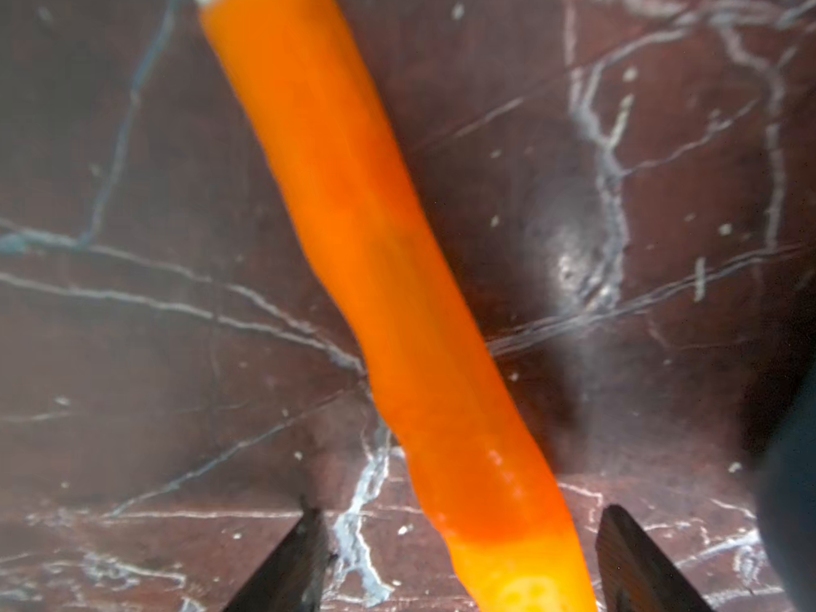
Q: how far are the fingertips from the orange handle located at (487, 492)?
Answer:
Roughly 2.5 centimeters.
